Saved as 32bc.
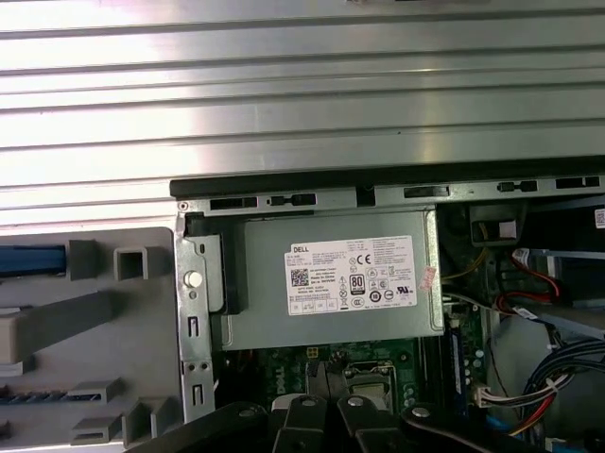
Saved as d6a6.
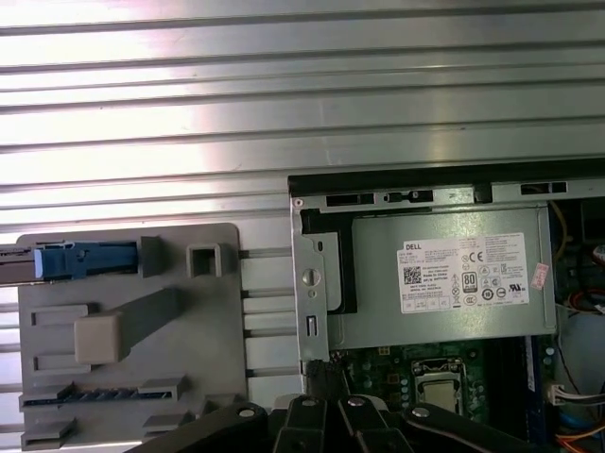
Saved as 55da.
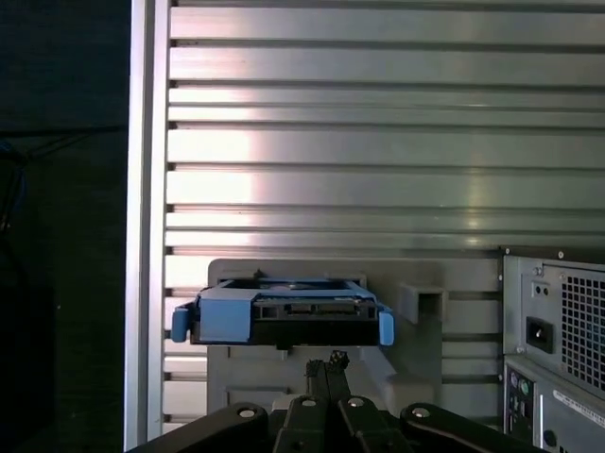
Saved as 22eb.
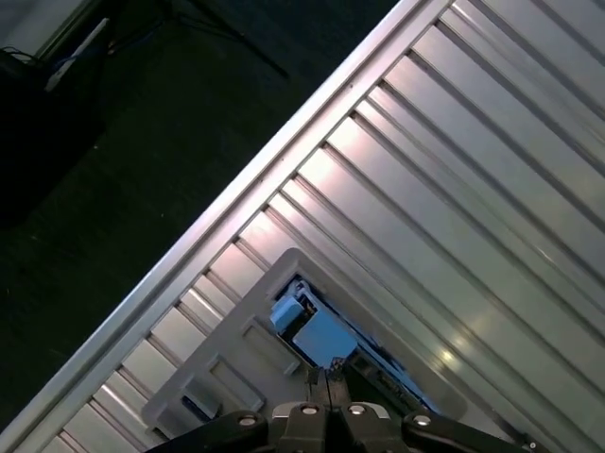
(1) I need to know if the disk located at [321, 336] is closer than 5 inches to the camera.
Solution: no
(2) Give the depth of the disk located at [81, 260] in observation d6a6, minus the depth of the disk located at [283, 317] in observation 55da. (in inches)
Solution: 1.9 inches
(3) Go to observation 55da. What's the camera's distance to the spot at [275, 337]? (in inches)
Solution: 7.8 inches
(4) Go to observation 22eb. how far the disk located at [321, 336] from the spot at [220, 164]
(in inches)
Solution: 40.6 inches
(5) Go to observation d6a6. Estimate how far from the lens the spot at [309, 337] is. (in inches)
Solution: 8.1 inches
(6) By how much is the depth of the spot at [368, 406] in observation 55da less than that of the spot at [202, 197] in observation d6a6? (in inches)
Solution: 10.4 inches
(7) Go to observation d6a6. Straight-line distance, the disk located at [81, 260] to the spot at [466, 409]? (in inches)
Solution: 14.1 inches
